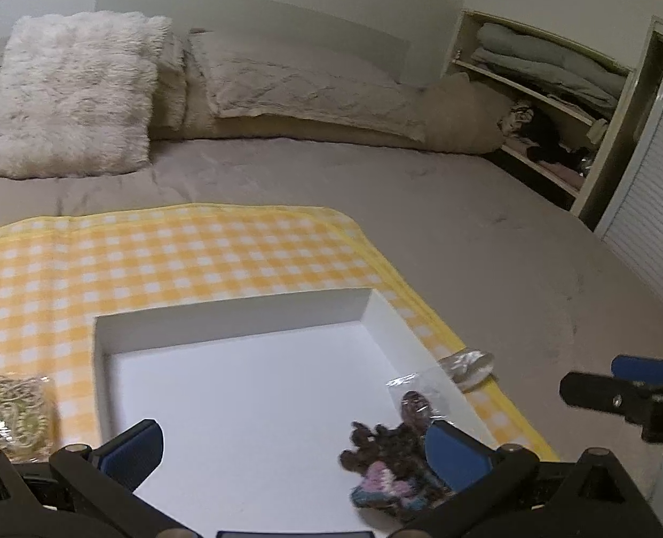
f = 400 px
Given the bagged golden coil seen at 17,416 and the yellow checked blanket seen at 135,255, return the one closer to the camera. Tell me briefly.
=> The bagged golden coil.
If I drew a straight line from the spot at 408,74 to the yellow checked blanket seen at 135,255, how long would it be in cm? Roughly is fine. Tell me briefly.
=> About 145 cm, straight-line.
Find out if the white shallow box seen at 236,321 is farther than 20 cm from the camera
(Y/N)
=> Y
